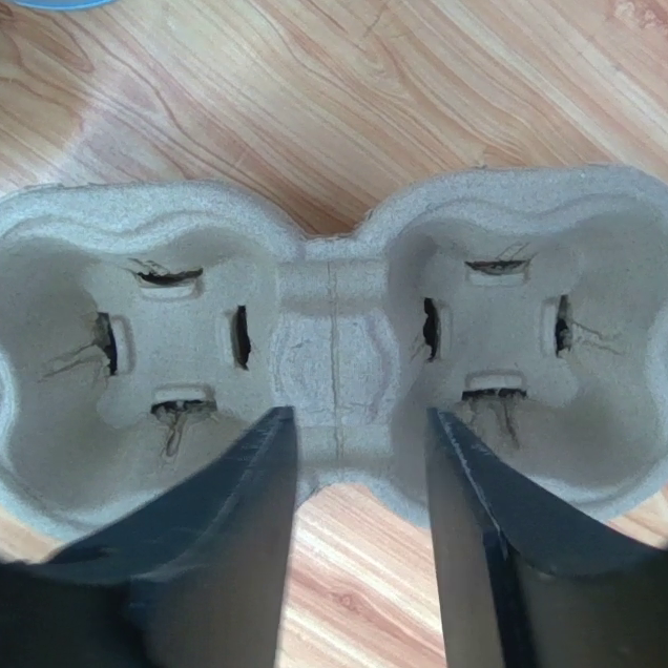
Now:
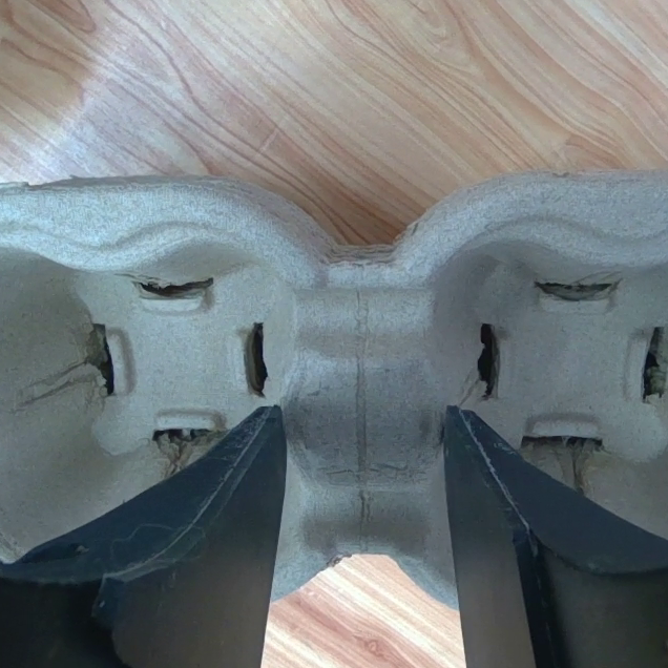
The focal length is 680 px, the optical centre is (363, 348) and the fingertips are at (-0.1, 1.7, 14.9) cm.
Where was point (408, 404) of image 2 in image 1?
[372, 351]
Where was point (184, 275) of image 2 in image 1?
[181, 263]
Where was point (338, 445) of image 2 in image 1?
[317, 389]
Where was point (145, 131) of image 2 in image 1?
[136, 153]
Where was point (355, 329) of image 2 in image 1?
[327, 296]
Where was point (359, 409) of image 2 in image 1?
[333, 357]
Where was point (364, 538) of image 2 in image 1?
[341, 469]
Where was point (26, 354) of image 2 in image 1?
[47, 334]
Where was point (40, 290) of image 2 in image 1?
[56, 282]
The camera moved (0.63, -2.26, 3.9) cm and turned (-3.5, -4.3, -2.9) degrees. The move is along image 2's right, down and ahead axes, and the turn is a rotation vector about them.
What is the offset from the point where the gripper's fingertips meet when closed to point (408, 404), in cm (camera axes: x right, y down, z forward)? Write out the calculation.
Match in image 1: (372, 351)
Lens distortion: small
Corrected for the turn = (372, 351) rotated by (3.5, 4.3, 2.9) degrees = (424, 311)
Disparity in y = 311 − 404 = -93 px
Pixels from centre = 311 − 348 = -37 px
Depth = (focal length × move down − pixels from centre × move ahead) / disparity = (680 × (-2.26) − (-37) × 3.9) / (-93) = (-1536.8 − (-144.3)) / (-93) = -1392.5 / (-93) = 15.0 cm
Right of the camera = (x − centre x) × depth / focal length = (408 − 363) × 15.0 / 680 = 1.0 cm
Down from the camera = (y − centre y) × depth / focal length = (404 − 348) × 15.0 / 680 = 1.2 cm
Offset = (right, down, depth) − fingertips = (1.0, 1.2, 15.0) − (-0.1, 1.7, 14.9) = (1.1, -0.5, 0.1) cm
Would closing now pinch that exact spot? yes
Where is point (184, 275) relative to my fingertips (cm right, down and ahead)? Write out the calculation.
Match in image 1: (181, 263)
Lens distortion: small
Corrected for the turn = (181, 263) rotated by (3.5, 4.3, 2.9) degrees = (239, 214)
Disparity in y = 214 − 275 = -61 px
Pixels from centre = 214 − 348 = -134 px
Depth = (focal length × move down − pixels from centre × move ahead) / disparity = (680 × (-2.26) − (-134) × 3.9) / (-61) = (-1536.8 − (-522.6)) / (-61) = -1014.2 / (-61) = 16.6 cm
Right of the camera = (x − centre x) × depth / focal length = (184 − 363) × 16.6 / 680 = -4.4 cm
Down from the camera = (y − centre y) × depth / focal length = (275 − 348) × 16.6 / 680 = -1.8 cm
Offset = (right, down, depth) − fingertips = (-4.4, -1.8, 16.6) − (-0.1, 1.7, 14.9) = (-4.3, -3.5, 1.7) cm
Would closing now pinch that exact spot? no
